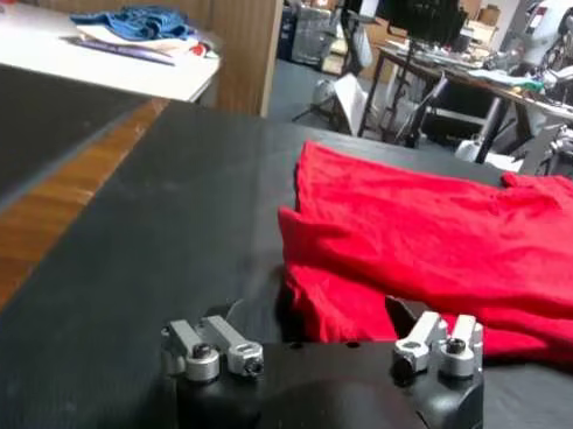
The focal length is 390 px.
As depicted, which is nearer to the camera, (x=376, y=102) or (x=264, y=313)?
(x=264, y=313)

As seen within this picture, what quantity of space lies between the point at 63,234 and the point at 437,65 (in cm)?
249.8

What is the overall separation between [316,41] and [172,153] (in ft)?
19.312

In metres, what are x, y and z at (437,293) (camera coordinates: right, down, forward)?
(0.111, 0.058, 0.278)

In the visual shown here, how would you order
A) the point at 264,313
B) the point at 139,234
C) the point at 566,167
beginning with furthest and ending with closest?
the point at 566,167, the point at 139,234, the point at 264,313

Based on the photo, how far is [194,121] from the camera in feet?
1.670

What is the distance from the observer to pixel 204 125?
509 mm

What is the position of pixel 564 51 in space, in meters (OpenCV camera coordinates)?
(1.838, -1.075, 2.449)

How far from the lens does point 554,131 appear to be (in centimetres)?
157.7

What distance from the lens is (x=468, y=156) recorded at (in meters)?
2.857

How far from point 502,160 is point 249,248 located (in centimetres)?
281.9

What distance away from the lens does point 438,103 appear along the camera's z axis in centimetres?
388.2

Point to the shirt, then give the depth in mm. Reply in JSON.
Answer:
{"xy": [453, 234], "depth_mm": 371}

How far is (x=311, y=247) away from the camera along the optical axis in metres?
0.284

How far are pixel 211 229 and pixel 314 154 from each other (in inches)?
8.16

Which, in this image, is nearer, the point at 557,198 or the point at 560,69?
the point at 557,198

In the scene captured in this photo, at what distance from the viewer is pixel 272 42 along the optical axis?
91.7 cm

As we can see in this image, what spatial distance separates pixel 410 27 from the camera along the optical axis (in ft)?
6.631
